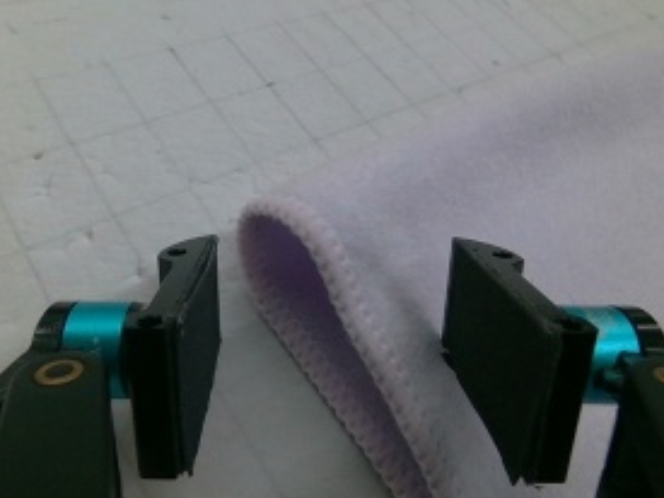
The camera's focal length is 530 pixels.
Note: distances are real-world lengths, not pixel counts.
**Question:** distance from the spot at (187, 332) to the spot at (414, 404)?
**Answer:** That's roughly 3.9 cm.

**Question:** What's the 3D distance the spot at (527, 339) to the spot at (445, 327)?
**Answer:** Around 2.7 cm, point to point.

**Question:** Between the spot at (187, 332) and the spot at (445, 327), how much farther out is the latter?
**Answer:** 3.2 cm behind.

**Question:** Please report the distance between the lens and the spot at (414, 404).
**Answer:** About 8.7 cm.

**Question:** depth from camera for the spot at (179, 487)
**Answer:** I'd say 9.0 cm.

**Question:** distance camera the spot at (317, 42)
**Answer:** It's about 17.3 cm away.

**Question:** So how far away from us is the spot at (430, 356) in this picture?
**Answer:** Roughly 9.7 cm from the viewpoint.

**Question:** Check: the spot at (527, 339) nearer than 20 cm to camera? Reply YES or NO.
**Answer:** YES

